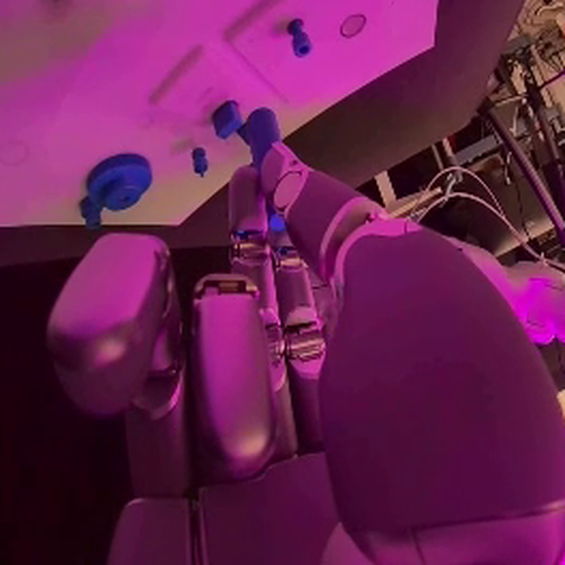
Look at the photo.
I want to know how far pixel (x=521, y=300) is from the camera.
Answer: about 33.8 centimetres
Is pixel (x=125, y=26) less than 30 centimetres from the camera? True or false?
Answer: true
camera distance: pixel (x=206, y=116) less than pixel (x=138, y=9)? True or false?
Answer: false
Pixel (x=521, y=300) is how far from pixel (x=465, y=54)?
Answer: about 30.6 centimetres
Tell me the distance from the camera to pixel (x=465, y=54).
Answer: about 27.8 centimetres
